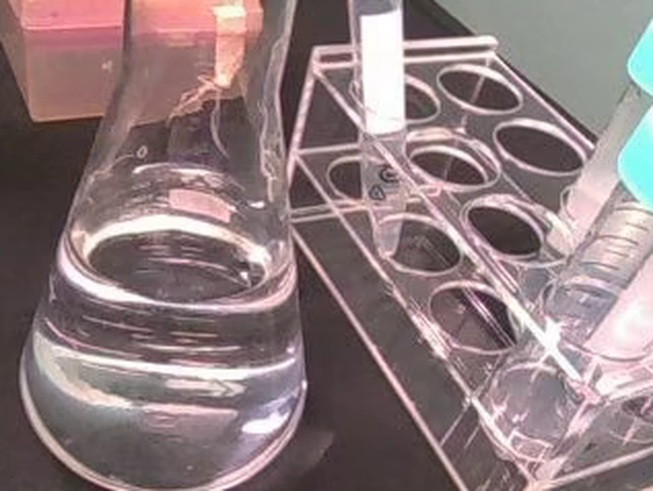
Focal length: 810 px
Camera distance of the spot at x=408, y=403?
Its depth is about 0.266m.

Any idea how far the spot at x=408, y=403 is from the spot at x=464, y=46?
roughly 0.131m

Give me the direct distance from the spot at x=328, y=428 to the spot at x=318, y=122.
Around 0.154m, point to point.

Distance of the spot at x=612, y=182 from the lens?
Approximately 0.231m.

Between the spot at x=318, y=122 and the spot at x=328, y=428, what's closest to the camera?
Looks like the spot at x=328, y=428.

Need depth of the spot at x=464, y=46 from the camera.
The depth is 0.307m.

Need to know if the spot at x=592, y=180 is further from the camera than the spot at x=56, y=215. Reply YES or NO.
NO

